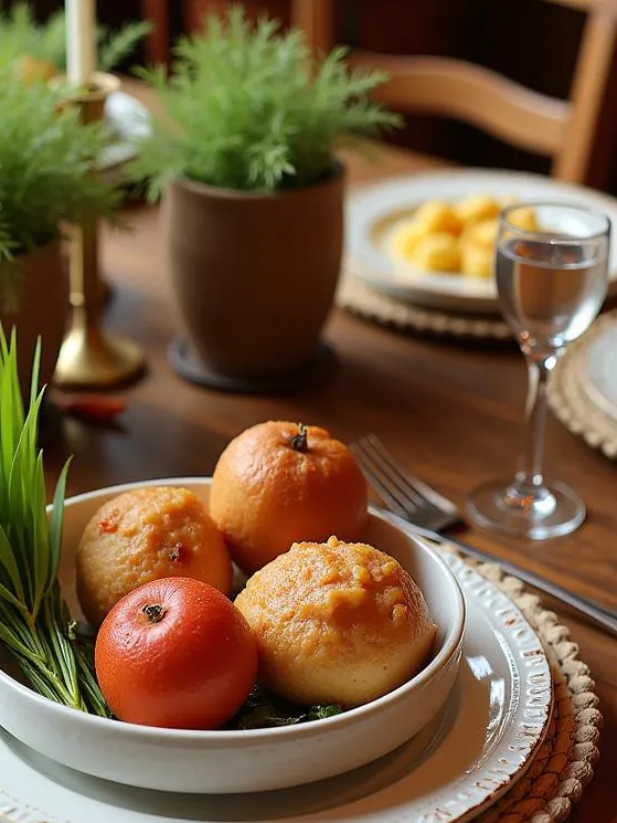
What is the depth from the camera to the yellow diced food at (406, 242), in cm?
134.5
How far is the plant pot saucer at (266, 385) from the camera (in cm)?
119.8
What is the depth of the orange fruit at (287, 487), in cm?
81.7
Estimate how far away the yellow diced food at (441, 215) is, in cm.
133.9
